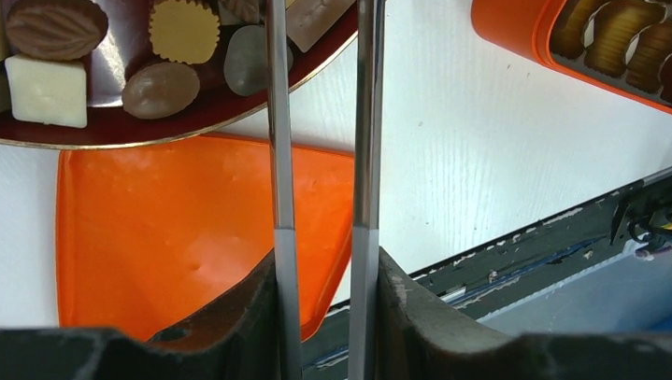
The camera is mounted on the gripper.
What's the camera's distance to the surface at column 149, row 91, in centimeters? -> Approx. 18.4 cm
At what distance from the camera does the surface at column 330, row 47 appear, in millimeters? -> Approx. 197 mm
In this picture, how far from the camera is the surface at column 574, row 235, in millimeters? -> Approx. 428 mm
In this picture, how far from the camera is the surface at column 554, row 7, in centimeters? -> Approx. 19.1 cm
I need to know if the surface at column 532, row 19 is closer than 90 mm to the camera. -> No
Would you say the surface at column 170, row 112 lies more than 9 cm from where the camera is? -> Yes
